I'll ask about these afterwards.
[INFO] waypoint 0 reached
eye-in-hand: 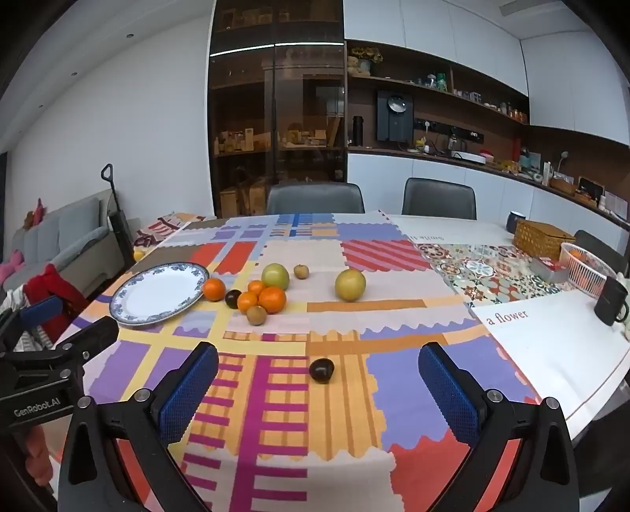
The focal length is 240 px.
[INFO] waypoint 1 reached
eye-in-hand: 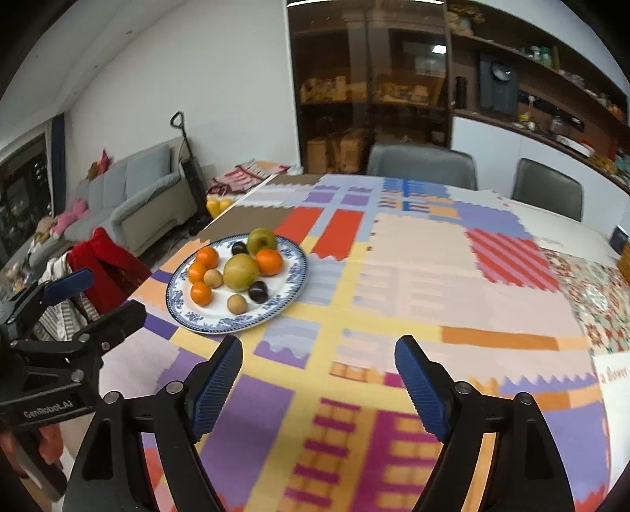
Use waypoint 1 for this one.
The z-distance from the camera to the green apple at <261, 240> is 35.2 cm.
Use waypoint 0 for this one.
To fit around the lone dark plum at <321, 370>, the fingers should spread 2.7 cm.
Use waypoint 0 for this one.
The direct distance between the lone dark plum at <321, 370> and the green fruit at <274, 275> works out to 19.5 cm.
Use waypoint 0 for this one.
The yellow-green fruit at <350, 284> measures 4.9 cm across.
